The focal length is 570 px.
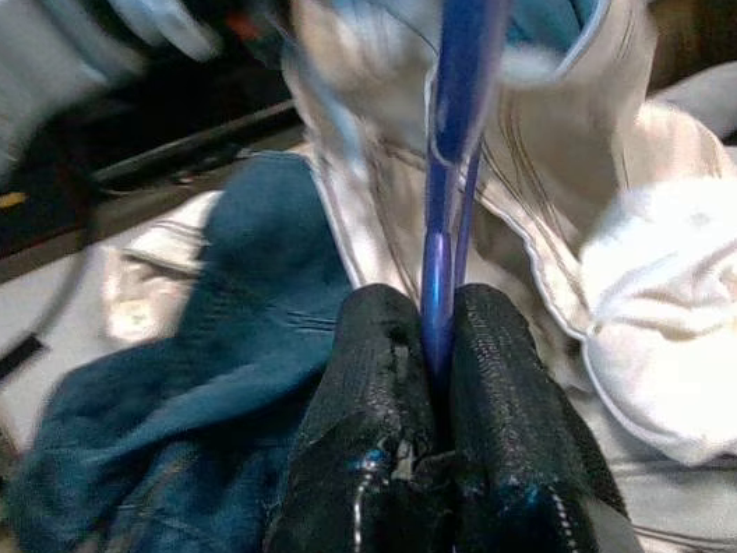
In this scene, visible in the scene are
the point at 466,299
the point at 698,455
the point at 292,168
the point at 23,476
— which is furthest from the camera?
the point at 292,168

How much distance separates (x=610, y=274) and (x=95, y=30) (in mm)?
225

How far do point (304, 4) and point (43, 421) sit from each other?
24.1cm

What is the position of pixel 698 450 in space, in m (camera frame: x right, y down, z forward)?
(0.117, 0.061, 0.195)

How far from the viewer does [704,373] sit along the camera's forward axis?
0.682ft

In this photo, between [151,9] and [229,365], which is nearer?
[151,9]

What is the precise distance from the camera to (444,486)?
0.06m

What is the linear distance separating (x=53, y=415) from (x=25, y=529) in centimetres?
5.3

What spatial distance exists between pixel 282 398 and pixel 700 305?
0.613ft

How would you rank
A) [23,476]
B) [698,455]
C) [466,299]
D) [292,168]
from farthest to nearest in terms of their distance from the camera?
[292,168] → [23,476] → [698,455] → [466,299]

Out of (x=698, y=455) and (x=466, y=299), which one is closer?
(x=466, y=299)

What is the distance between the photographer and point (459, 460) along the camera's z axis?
0.208 ft

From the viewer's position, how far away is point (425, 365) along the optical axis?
0.08 metres

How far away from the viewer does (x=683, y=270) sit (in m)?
0.22

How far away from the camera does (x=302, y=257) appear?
1.216ft

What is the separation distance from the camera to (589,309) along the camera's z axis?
23.2 centimetres

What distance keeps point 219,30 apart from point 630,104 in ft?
0.53

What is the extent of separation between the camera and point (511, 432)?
0.06 m

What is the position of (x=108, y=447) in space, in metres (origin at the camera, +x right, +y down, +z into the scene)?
(-0.126, 0.083, 0.279)

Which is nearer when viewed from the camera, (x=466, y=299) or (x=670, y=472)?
(x=466, y=299)

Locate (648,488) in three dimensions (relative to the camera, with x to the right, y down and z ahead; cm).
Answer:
(10.9, 8.2, 21.5)

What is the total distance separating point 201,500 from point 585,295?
7.61 inches

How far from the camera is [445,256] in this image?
0.09 metres
